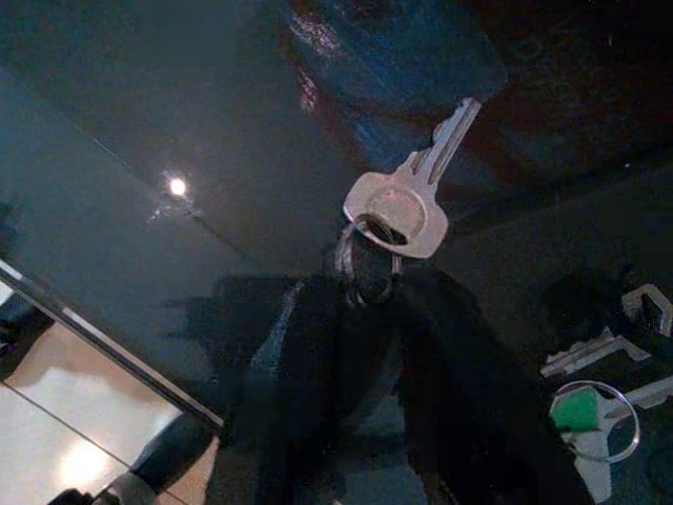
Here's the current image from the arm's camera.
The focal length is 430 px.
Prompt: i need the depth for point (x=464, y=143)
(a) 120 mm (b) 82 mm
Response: a

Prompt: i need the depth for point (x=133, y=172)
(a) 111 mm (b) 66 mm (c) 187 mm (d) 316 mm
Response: a

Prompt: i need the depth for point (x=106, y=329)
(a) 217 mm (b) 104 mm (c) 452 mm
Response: b

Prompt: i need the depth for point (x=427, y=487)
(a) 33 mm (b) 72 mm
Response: b

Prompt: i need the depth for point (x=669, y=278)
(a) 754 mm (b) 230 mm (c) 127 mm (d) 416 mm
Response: c

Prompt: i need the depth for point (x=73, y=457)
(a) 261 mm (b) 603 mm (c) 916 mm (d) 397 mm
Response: b

